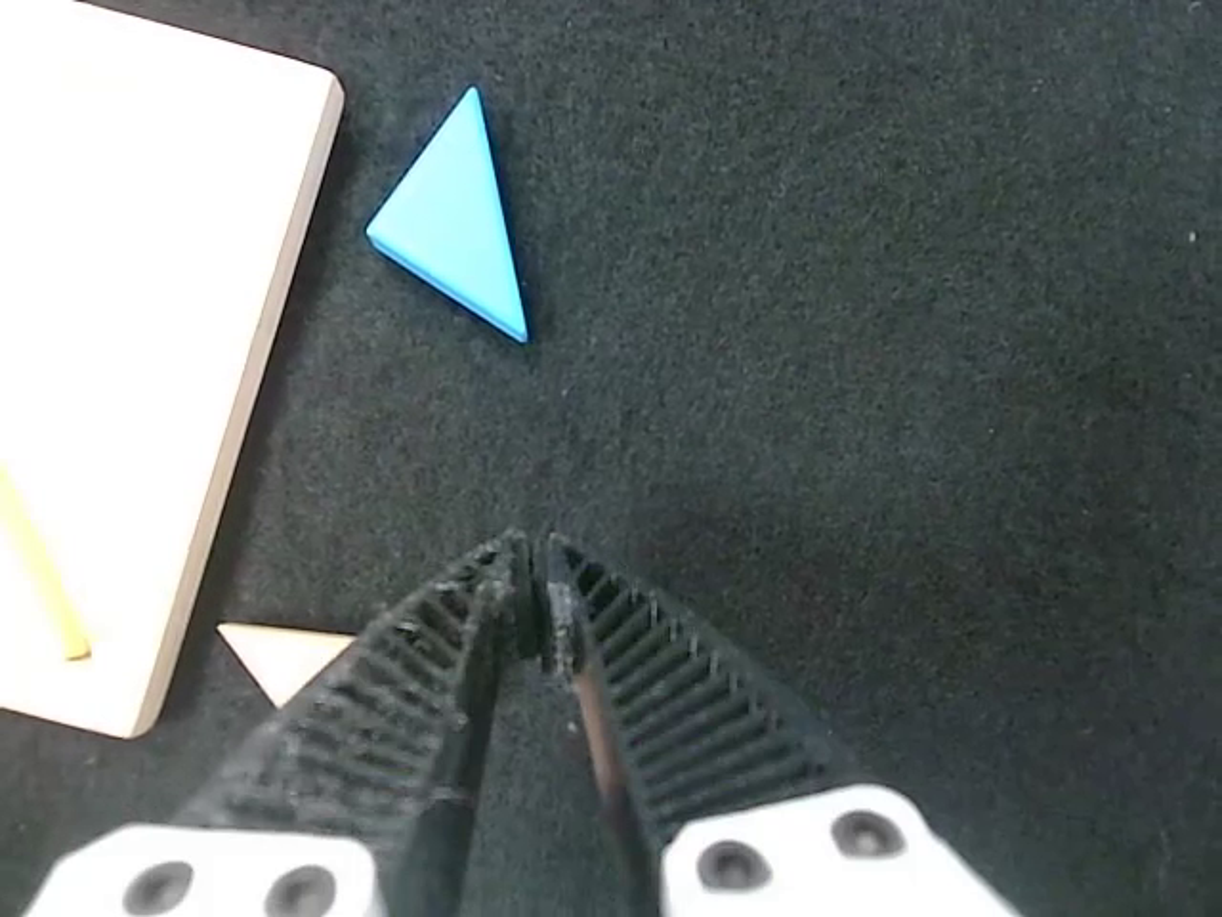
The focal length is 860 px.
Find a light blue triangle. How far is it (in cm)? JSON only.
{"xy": [455, 218], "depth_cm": 15.5}
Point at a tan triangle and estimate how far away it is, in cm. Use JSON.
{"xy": [289, 660], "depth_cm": 14.6}
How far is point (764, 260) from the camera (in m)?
0.17
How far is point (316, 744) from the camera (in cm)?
9.1
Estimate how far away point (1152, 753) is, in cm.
15.9
